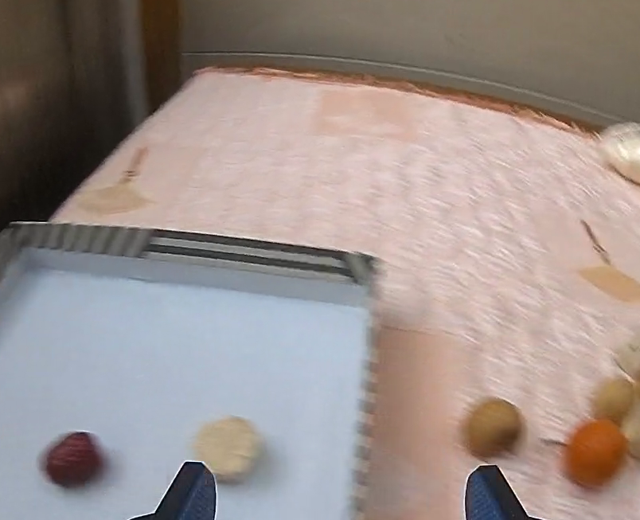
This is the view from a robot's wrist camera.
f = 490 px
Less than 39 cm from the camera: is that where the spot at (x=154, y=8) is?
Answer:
no
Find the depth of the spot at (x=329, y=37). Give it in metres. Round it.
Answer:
0.70 m
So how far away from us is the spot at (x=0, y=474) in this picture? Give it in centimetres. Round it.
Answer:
17 cm
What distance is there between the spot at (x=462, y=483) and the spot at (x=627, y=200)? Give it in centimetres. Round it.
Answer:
39 cm
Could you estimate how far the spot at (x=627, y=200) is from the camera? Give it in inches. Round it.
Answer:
17 in
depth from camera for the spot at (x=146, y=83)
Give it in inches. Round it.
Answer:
26 in
